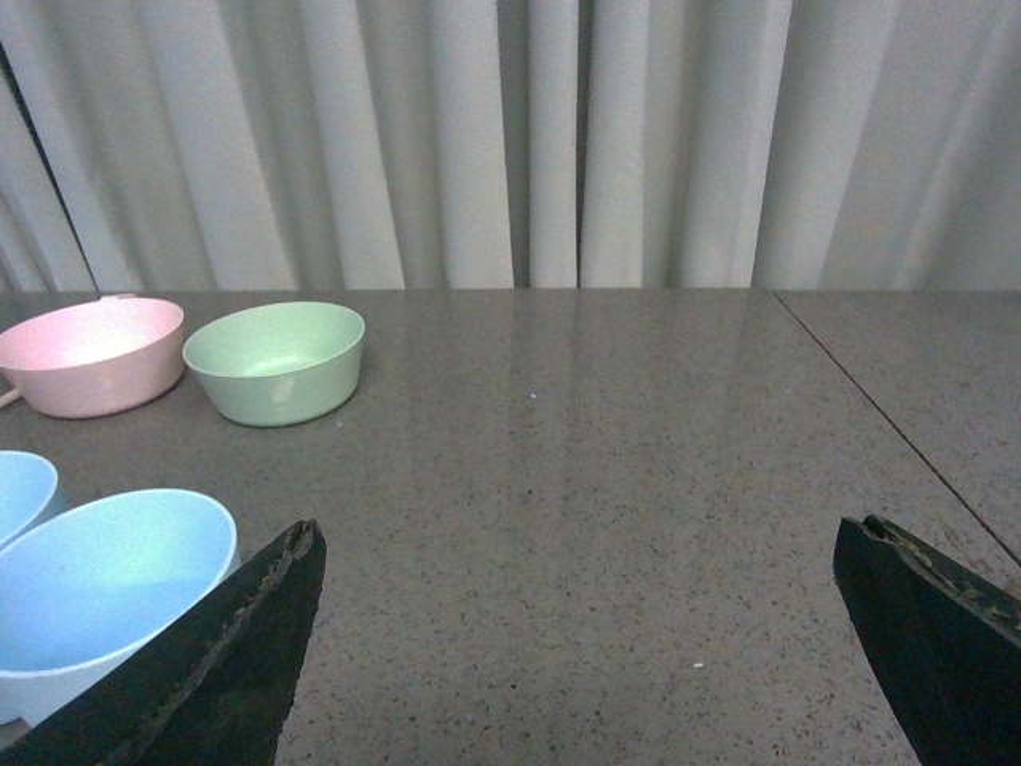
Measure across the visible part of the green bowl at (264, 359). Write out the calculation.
Real size ≈ 10.8 cm
Edges: (187, 363), (359, 363)
Size in the image = 359 − 187 = 172 px
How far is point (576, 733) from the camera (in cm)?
23.1
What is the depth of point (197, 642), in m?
0.07
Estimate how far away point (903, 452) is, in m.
0.39
